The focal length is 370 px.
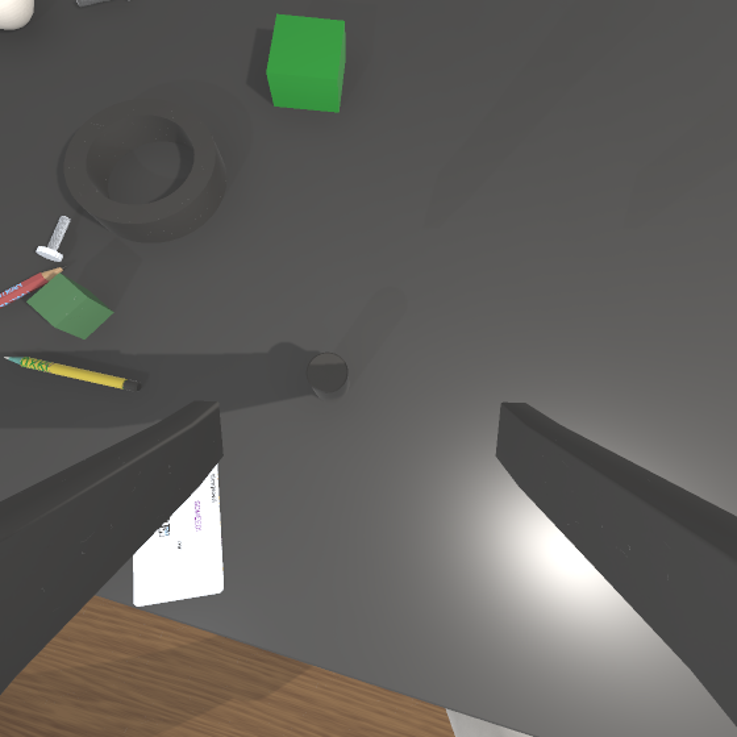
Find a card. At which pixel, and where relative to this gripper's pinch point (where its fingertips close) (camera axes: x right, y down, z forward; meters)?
(183, 552), offset (-0.113, 0.091, 0.089)

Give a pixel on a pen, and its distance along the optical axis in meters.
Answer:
(76, 373), 0.247 meters

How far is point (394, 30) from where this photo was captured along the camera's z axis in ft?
1.087

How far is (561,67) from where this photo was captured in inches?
12.93

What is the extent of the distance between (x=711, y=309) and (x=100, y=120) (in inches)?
18.84

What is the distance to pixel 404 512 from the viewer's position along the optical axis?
24.2 centimetres

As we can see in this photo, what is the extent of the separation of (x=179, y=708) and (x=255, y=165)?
1342 mm

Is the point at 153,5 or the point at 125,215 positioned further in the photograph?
the point at 153,5

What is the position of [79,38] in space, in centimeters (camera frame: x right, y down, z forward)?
(-24.8, -28.3, 31.7)

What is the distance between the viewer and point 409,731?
3.263ft

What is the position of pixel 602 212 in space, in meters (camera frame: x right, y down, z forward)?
(0.188, -0.125, 0.297)

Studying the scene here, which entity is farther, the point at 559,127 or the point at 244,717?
the point at 244,717

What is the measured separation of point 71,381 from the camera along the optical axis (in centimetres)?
25.3

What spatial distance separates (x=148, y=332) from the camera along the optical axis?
0.862ft

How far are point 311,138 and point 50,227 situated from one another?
8.28 inches

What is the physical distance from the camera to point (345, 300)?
0.273 m

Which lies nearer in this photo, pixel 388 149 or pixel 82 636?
pixel 388 149

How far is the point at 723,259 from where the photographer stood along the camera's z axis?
0.291 metres

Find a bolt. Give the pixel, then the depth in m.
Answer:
(54, 241), 0.266 m

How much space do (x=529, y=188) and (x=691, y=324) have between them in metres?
0.161

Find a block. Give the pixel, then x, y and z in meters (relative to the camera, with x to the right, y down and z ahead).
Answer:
(70, 307), at (-0.191, -0.039, 0.237)
